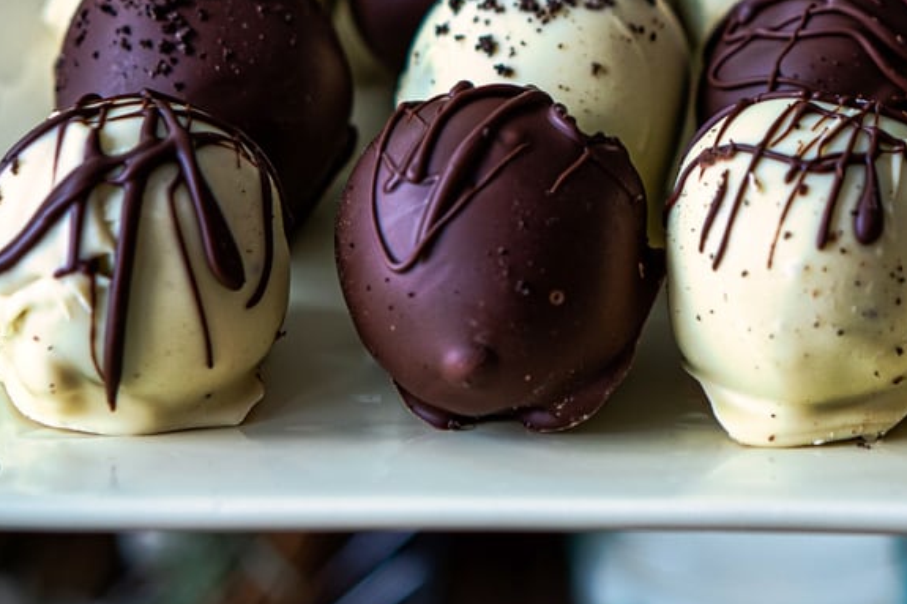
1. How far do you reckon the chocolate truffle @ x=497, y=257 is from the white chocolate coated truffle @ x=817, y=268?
38 millimetres
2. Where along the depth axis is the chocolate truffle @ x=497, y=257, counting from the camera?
438 millimetres
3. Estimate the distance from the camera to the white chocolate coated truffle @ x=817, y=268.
442 millimetres
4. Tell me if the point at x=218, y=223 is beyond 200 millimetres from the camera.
yes
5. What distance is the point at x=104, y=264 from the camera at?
439 millimetres
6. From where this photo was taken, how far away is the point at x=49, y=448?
437 millimetres
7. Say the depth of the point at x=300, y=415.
449 millimetres
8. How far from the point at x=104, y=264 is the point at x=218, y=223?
15 millimetres
